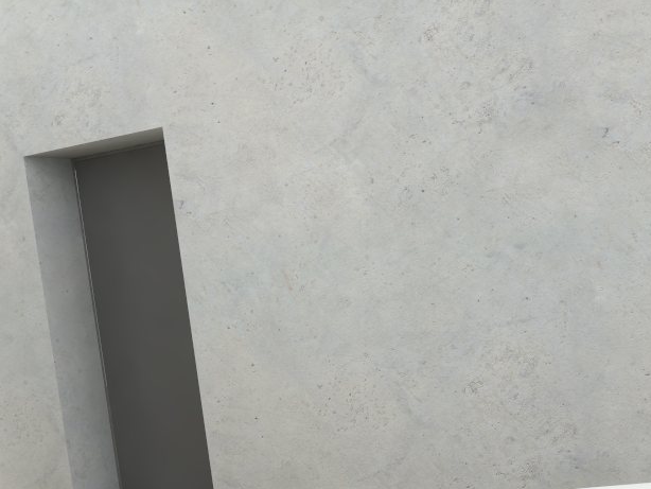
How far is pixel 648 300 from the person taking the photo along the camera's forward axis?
3.61 metres

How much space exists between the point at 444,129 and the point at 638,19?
0.88m

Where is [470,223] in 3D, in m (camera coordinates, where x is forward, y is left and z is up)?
(3.94, -0.61, 0.09)

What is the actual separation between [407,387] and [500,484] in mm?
579

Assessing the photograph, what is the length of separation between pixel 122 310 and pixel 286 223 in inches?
54.8

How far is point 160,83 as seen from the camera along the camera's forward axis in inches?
183

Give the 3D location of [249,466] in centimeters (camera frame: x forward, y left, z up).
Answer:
(451, 36, -107)

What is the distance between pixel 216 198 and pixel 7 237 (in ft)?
4.40

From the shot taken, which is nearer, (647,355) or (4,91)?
(647,355)

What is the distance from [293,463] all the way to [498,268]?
1372 mm

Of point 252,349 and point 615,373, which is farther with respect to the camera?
point 252,349

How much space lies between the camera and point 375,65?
411cm

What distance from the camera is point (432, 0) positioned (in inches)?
157

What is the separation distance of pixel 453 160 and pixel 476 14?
0.60 m

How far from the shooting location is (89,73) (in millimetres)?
4833

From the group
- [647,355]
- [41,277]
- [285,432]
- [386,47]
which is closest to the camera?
[647,355]

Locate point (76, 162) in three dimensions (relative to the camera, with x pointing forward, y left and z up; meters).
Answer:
(5.36, 1.37, 0.45)

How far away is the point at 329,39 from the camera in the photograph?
421 centimetres

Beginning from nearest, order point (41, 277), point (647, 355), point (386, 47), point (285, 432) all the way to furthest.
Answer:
point (647, 355) < point (386, 47) < point (285, 432) < point (41, 277)

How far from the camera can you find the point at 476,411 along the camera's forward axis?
3959 mm

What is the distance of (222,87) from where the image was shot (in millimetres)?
4475

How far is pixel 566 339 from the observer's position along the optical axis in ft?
12.4

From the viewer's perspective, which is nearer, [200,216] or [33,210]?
[200,216]
